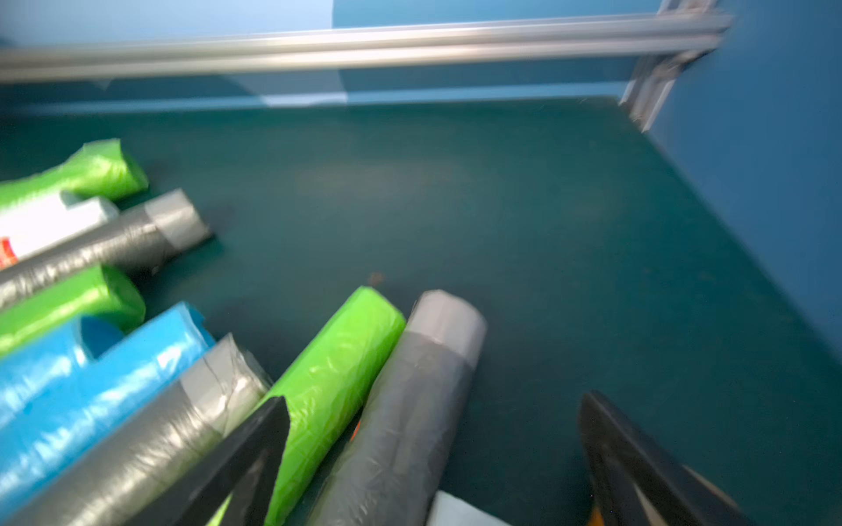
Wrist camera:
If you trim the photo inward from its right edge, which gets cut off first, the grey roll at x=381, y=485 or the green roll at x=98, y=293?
the grey roll
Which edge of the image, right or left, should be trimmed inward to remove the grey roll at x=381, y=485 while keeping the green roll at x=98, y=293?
right
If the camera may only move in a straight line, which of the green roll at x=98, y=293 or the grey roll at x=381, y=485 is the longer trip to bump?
the green roll
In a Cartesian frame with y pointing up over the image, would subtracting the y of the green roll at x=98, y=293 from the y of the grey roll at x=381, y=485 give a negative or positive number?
negative
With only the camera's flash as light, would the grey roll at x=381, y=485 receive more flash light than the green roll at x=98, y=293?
yes
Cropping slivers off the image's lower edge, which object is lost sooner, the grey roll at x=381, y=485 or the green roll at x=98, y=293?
the grey roll
